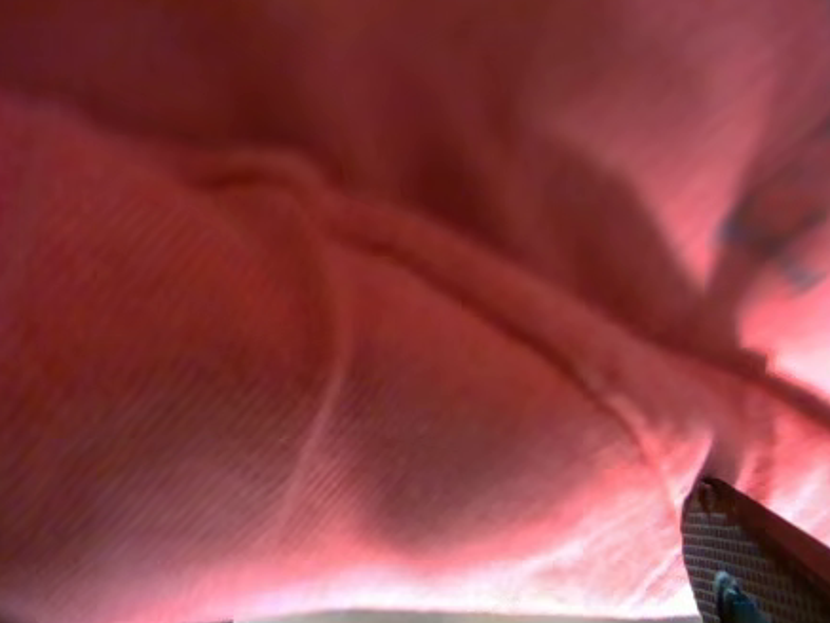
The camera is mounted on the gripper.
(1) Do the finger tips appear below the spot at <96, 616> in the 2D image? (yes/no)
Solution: No.
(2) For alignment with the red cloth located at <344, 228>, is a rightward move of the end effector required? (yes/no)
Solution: No.
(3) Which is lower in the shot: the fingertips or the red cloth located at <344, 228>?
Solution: The fingertips.
